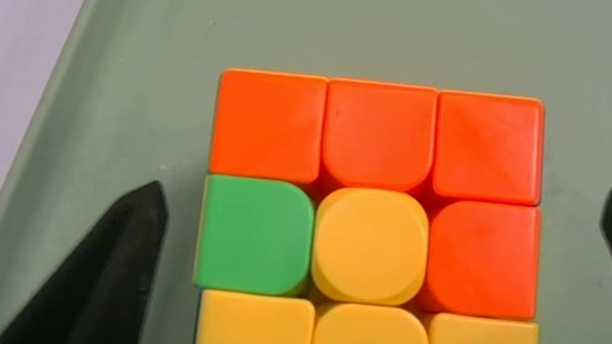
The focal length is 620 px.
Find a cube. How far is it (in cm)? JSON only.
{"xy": [368, 252], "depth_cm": 9.8}
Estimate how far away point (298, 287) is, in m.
0.098
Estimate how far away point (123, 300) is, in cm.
9.7
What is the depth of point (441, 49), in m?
0.164
